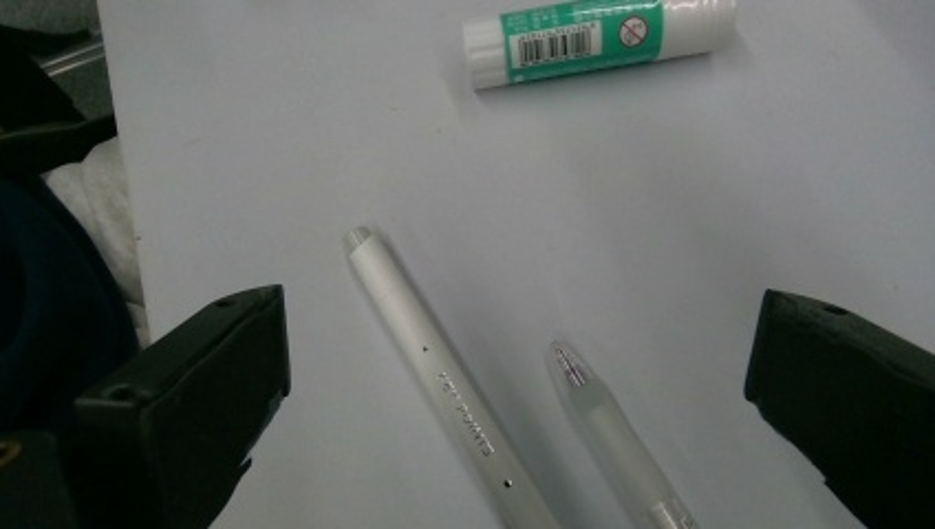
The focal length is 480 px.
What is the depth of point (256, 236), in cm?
18.6
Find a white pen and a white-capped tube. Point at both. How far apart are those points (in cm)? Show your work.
White pen: pixel (461, 411), depth ≈ 15.4 cm
White-capped tube: pixel (572, 38), depth ≈ 17.2 cm
Difference across the image ≈ 13.4 cm
Depth difference = 17.2 - 15.4 = 1.8 cm
Distance = √(difference across the image² + depth difference²) = √(13.4² + 1.8²) = 13.5 cm
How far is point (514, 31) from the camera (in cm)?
17.1
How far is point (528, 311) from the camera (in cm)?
16.4
